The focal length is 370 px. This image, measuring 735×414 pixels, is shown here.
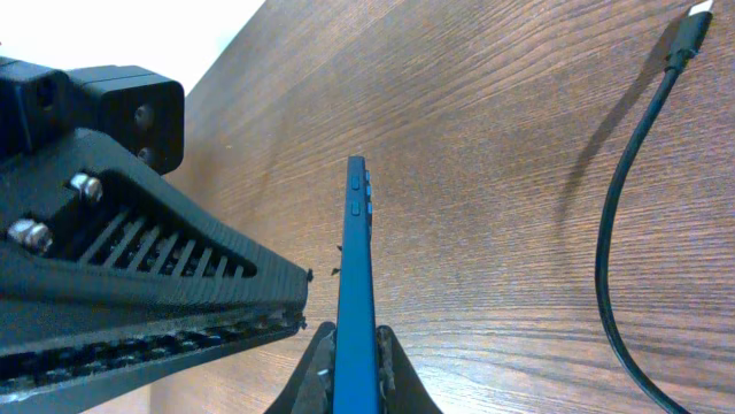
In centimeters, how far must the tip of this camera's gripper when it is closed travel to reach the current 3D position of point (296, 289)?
2.3

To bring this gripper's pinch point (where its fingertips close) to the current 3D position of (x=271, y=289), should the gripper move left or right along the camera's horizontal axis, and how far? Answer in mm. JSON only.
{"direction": "left", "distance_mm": 24}

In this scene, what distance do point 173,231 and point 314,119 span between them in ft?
0.937

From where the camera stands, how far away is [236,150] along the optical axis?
0.513 meters

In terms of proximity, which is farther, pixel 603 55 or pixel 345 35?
pixel 345 35

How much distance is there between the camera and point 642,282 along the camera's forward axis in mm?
165

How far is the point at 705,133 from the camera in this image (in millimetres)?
153

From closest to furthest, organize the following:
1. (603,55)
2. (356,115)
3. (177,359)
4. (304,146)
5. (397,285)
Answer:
(177,359) < (603,55) < (397,285) < (356,115) < (304,146)

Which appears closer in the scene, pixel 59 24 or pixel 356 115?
pixel 356 115

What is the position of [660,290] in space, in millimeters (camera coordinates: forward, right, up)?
(160, 128, -37)

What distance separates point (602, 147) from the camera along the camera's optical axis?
18.1 cm

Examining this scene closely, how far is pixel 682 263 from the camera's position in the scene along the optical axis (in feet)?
0.509

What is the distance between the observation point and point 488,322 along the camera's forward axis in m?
0.217

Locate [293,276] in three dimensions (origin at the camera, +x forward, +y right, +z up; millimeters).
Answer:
(104, -20, -20)

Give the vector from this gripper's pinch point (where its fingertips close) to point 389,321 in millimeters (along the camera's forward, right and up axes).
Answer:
(180, 19, -50)

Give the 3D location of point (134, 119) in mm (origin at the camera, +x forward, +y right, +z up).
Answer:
(147, -91, 34)

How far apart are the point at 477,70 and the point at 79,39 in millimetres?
589

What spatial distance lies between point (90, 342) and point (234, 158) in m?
0.460

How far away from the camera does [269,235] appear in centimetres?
42.3

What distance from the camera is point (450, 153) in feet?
0.813

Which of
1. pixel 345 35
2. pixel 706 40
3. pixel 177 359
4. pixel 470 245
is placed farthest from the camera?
pixel 345 35

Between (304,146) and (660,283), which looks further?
(304,146)

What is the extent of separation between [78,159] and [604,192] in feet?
0.680

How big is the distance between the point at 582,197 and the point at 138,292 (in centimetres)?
19.2

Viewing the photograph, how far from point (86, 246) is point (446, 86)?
0.226 m

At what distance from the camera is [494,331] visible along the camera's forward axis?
21.4cm

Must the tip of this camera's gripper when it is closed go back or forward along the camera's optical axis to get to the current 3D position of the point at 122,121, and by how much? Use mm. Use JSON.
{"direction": "forward", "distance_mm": 47}
